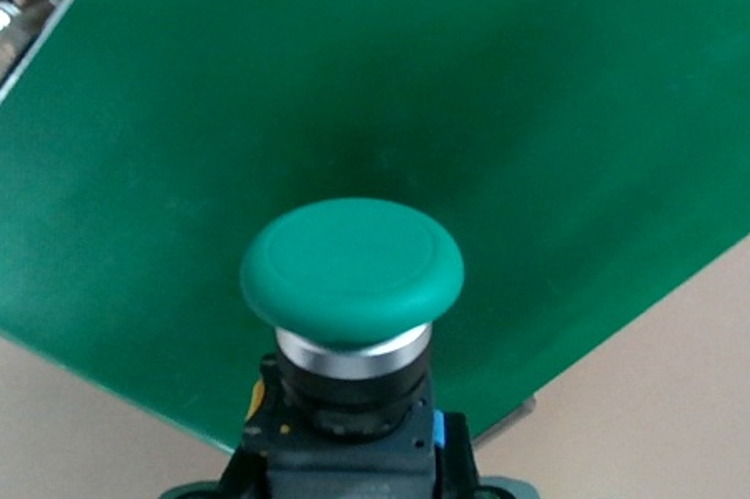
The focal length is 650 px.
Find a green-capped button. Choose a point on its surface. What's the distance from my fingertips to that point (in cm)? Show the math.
Where the fingertips would meet: at (358, 450), depth: about 16.4 cm
Green-capped button: at (345, 273), depth: about 10.3 cm
Ahead = object depth - fingertip depth = 10.3 - 16.4 = -6.1 cm
Right of the fingertips: about 0.2 cm
Down from the fingertips: about -5.2 cm
Distance = sqrt(ahead^2 + right^2 + down^2) = sqrt((-6.1)^2 + 0.2^2 + (-5.2)^2) = 8.0 cm
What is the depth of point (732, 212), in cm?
15.1
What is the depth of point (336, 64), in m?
0.130
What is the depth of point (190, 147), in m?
0.137
